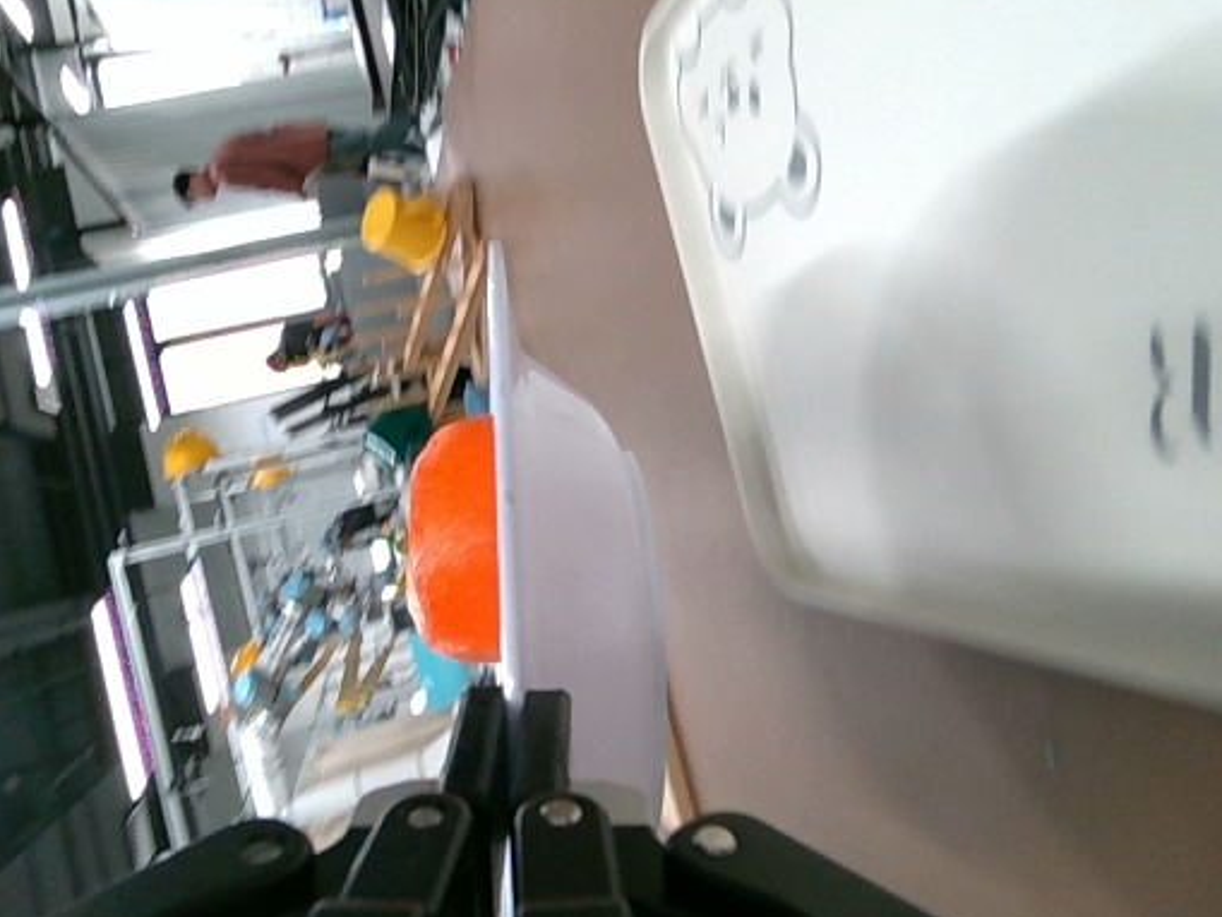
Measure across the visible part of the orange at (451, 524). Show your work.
Real size: about 5.9 cm
Edges: (451, 423), (451, 656)
Apparent size = 656 - 423 = 233 px
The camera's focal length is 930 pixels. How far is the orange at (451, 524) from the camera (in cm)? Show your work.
Distance from the camera = focal length * real size / apparent size = 930 * 5.9 / 233 = 23.5 cm
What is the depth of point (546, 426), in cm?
19.1
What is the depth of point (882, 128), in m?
0.292
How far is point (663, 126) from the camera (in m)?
0.442
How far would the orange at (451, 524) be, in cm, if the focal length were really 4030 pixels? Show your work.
Distance from the camera = focal length * real size / apparent size = 4030 * 5.9 / 233 = 102.0 cm
